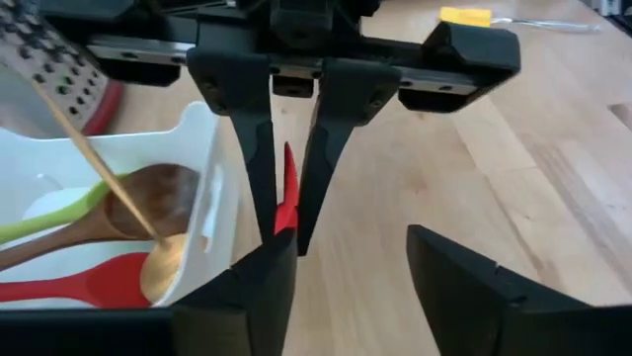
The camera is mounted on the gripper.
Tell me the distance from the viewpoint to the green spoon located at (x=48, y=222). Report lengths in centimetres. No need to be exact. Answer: ~20 centimetres.
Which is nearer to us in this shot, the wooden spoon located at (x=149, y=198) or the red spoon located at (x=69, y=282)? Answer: The red spoon.
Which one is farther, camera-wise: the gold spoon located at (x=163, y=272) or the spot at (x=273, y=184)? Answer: The gold spoon located at (x=163, y=272).
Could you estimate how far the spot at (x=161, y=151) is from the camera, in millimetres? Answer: ~238 millimetres.
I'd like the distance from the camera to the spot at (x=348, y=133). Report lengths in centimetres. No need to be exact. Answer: ~13 centimetres.
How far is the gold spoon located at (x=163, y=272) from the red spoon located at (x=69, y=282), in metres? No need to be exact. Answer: ~0.05 metres.
